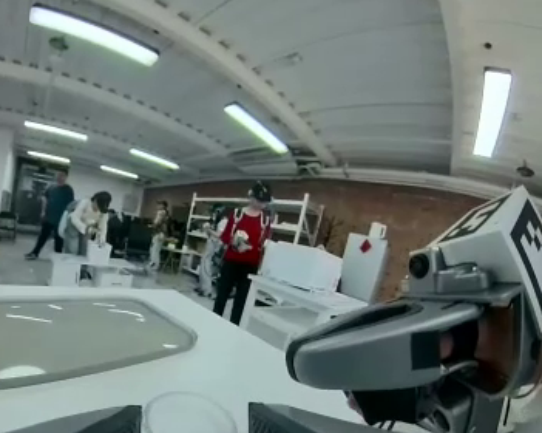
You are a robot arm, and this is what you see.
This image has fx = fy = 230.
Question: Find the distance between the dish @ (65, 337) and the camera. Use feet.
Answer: Looks like 0.7 ft.

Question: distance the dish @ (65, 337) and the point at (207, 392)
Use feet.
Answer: Around 0.7 ft.

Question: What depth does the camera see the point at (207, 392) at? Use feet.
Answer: 0.7 ft from the camera.

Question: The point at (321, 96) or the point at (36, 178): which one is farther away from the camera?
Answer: Looks like the point at (36, 178).

